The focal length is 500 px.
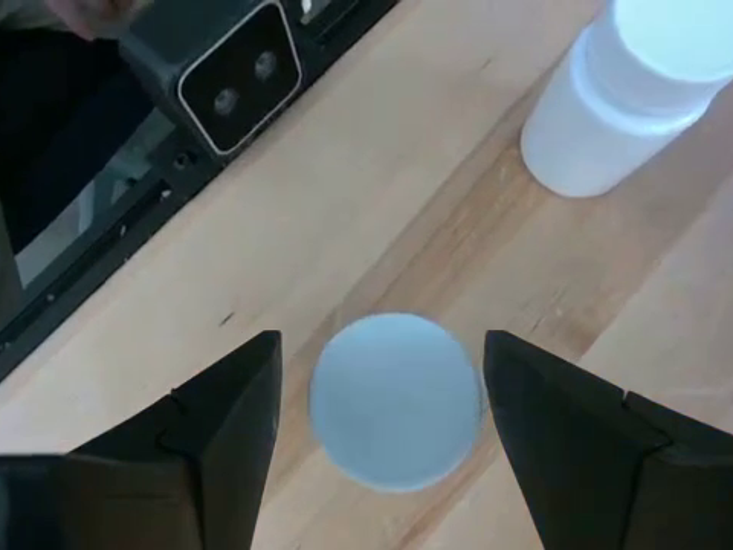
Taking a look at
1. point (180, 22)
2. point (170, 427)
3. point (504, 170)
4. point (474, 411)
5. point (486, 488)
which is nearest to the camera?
point (170, 427)

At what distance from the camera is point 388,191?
0.184 metres

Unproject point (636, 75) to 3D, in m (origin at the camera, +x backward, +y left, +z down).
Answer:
(-0.122, -0.065, -0.048)

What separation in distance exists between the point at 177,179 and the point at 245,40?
6.1 cm

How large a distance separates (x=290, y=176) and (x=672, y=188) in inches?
5.50

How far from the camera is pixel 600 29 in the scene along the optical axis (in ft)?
0.410

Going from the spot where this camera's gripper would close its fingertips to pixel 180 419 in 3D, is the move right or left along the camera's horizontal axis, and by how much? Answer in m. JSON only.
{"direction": "left", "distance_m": 0.031}

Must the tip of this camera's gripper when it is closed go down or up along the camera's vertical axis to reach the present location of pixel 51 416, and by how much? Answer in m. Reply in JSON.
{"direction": "down", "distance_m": 0.031}

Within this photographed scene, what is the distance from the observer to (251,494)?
0.269 ft

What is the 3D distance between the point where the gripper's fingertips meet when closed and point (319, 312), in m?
0.069

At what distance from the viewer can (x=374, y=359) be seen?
0.102 meters

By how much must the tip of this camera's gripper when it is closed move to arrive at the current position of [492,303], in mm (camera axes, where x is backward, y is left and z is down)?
(-66, -38, -8)

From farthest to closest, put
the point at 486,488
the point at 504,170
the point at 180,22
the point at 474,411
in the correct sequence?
the point at 504,170 > the point at 486,488 > the point at 180,22 > the point at 474,411

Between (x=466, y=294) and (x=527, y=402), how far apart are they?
8.9 centimetres

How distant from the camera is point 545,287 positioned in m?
0.176

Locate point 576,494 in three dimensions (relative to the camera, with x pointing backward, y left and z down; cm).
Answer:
(-7.5, -3.1, 3.3)

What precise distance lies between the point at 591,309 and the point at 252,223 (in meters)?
0.124

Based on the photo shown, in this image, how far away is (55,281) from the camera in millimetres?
177

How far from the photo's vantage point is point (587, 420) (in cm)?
7.2

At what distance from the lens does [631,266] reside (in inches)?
7.01

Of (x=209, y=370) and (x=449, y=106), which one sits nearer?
(x=209, y=370)

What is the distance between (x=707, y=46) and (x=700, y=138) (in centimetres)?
8.4

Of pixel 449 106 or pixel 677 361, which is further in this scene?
pixel 449 106

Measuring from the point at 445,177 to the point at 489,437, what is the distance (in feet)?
0.303

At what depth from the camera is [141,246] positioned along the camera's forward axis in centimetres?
18.0

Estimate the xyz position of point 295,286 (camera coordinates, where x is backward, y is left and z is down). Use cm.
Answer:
(-17.6, 2.5, 0.4)
